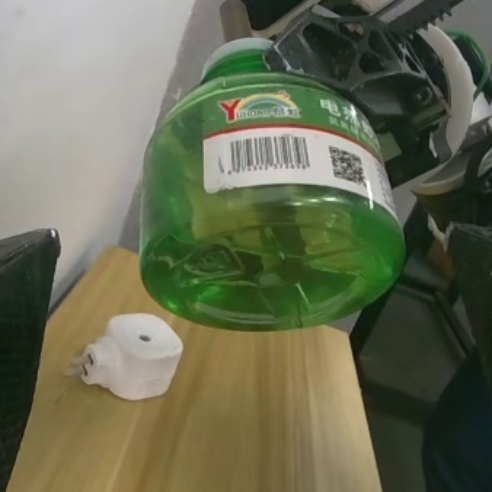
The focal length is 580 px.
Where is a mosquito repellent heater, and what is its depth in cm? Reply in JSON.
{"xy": [128, 355], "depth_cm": 42.3}
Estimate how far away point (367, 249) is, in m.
0.11
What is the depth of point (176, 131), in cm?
11.6
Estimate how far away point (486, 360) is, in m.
0.09
